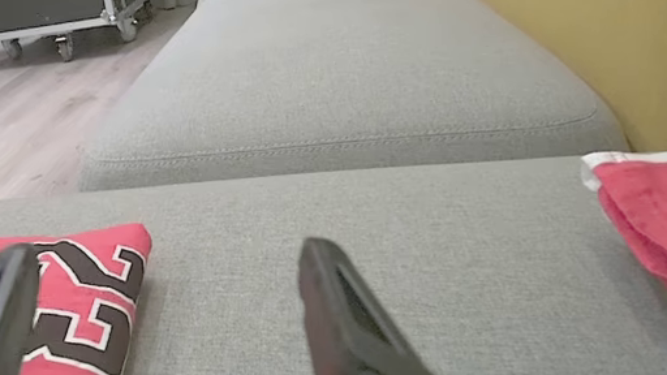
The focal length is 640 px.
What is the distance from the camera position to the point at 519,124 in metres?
0.649

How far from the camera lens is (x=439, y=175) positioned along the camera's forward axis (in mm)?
464

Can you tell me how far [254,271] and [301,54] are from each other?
1.698ft

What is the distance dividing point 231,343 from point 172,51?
0.786 metres

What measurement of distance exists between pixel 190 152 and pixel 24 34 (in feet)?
7.684

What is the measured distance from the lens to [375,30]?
89.2cm

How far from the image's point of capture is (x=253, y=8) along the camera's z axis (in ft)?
3.747

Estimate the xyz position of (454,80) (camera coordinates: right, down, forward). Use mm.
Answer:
(115, -107, 702)

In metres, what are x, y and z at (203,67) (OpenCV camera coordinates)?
(-0.164, -0.156, 0.819)

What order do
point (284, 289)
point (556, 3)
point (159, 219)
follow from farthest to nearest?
point (556, 3)
point (159, 219)
point (284, 289)

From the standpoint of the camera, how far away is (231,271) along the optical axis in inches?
13.25

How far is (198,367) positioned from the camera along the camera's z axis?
0.883 ft

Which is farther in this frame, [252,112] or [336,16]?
[336,16]

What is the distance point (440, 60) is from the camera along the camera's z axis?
0.761m

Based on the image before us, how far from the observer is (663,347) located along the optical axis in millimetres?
288

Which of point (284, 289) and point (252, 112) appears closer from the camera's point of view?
point (284, 289)

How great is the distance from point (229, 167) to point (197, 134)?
0.054m

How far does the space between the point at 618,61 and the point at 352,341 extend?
71.3 cm

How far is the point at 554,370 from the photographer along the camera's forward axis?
27.4 cm

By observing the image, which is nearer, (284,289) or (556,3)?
(284,289)

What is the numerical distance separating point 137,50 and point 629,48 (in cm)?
226.6

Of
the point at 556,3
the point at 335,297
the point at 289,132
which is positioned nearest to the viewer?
the point at 335,297

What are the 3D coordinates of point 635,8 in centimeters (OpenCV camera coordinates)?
(27.5, -16.8, 69.6)
